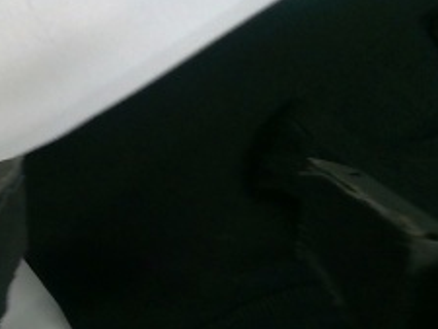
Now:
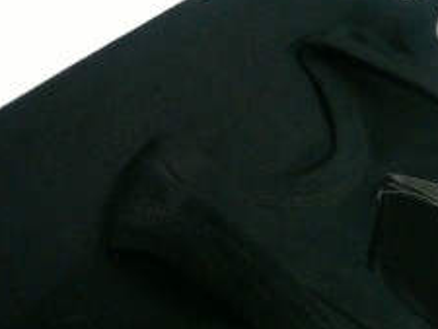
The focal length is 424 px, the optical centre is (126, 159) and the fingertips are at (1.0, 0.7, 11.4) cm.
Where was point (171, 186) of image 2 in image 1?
[305, 141]
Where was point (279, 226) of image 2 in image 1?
[399, 182]
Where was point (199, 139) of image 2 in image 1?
[328, 104]
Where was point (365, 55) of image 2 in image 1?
out of view
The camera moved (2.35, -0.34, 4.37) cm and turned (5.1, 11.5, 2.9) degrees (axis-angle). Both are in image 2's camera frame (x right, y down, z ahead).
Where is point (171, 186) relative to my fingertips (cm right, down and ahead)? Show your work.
Same point in image 1: (305, 141)
Lens distortion: small
Without the rotation = (305, 141) rotated by (-5.1, -11.5, -2.9) degrees = (211, 172)
Shift in x = 211 − 171 = 40 px
Pixels from centre = 211 − 126 = 85 px
Depth = (focal length × move right − pixels from centre × move ahead) / shift = (424 × 2.35 − 85 × 4.37) / 40 = (996.4 − 371.45) / 40 = 624.95 / 40 = 15.6 cm
Right of the camera = (x − centre x) × depth / focal length = (171 − 126) × 15.6 / 424 = 1.7 cm
Down from the camera = (y − centre y) × depth / focal length = (186 − 159) × 15.6 / 424 = 1.0 cm
From the fingertips = (right, down, depth) − fingertips = (1.7, 1.0, 15.6) − (1.0, 0.7, 11.4) = (0.7, 0.3, 4.2) cm
Between the fingers? no
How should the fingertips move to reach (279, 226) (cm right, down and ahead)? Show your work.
Same point in image 1: (399, 182)
Lens distortion: small
Without the rotation = (399, 182) rotated by (-5.1, -11.5, -2.9) degrees = (294, 205)
Shift in y = 205 − 226 = -21 px
Pixels from centre = 205 − 159 = 46 px
Depth = (focal length × move down − pixels from centre × move ahead) / shift = (424 × (-0.34) − 46 × 4.37) / (-21) = (-144.16 − 201.02) / (-21) = -345.18 / (-21) = 16.4 cm
Right of the camera = (x − centre x) × depth / focal length = (279 − 126) × 16.4 / 424 = 5.9 cm
Down from the camera = (y − centre y) × depth / focal length = (226 − 159) × 16.4 / 424 = 2.6 cm
From the fingertips = (right, down, depth) − fingertips = (5.9, 2.6, 16.4) − (1.0, 0.7, 11.4) = (4.9, 1.9, 5.0) cm
Between the fingers? no
